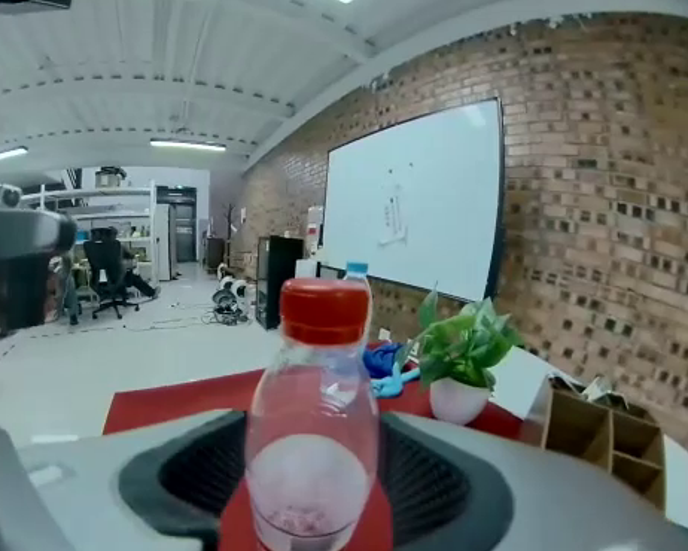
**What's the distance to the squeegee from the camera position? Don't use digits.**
squeegee not found

